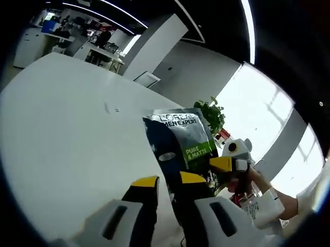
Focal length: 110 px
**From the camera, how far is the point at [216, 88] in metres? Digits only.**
2.31

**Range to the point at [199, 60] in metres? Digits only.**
2.58

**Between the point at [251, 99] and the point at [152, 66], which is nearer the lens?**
point at [251, 99]

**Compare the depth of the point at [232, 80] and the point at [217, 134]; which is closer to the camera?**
point at [217, 134]

